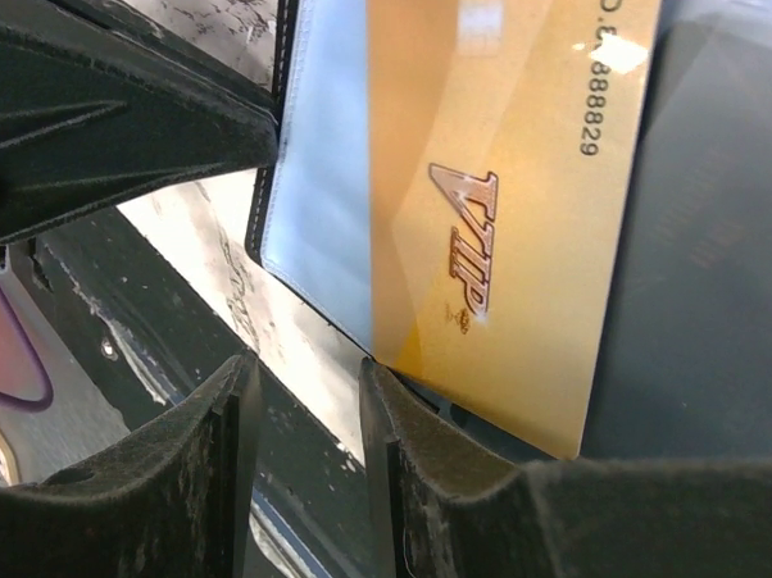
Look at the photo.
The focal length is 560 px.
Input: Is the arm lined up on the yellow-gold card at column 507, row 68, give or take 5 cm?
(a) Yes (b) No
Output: (b)
